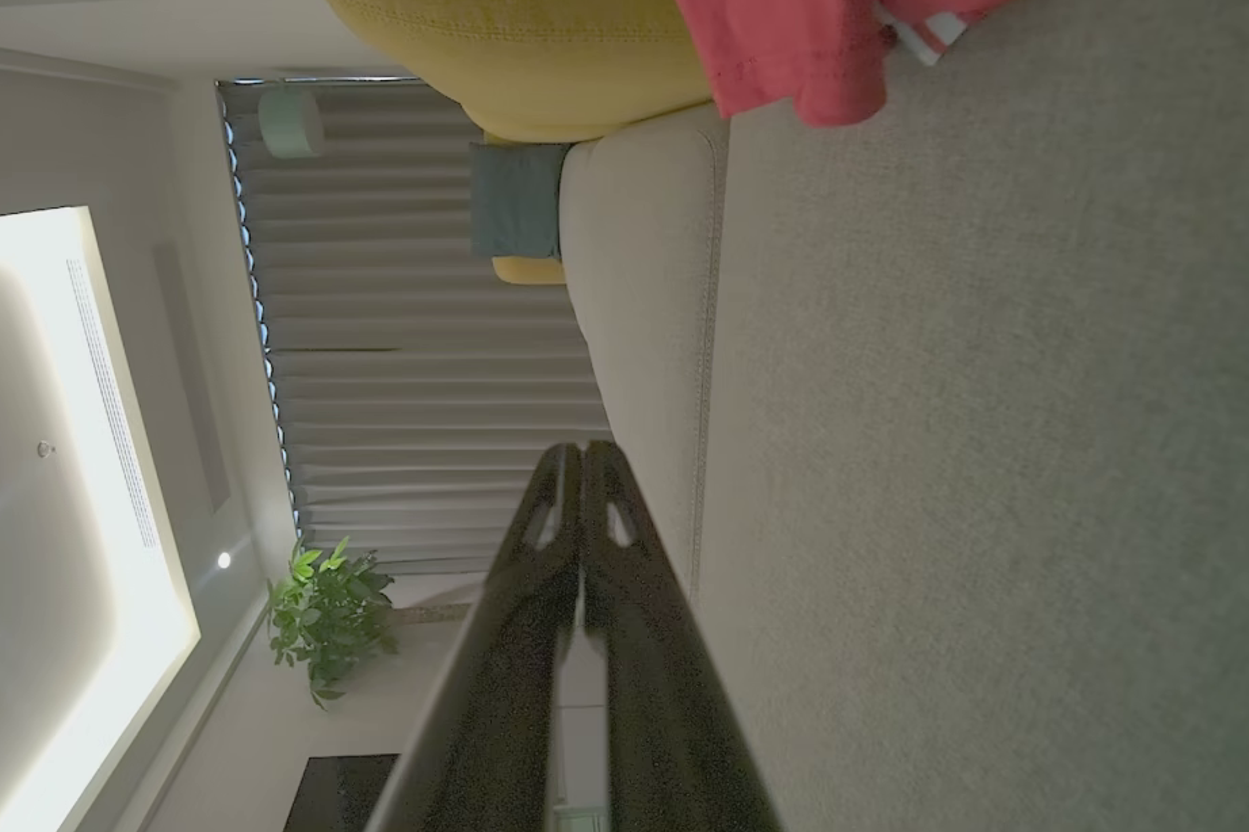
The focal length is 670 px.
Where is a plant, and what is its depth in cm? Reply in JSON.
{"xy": [332, 609], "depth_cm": 354.0}
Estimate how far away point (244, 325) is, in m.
3.694
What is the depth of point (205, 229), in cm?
351.0
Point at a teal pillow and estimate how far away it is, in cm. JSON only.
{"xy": [530, 232], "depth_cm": 279.7}
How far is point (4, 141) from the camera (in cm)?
234.9
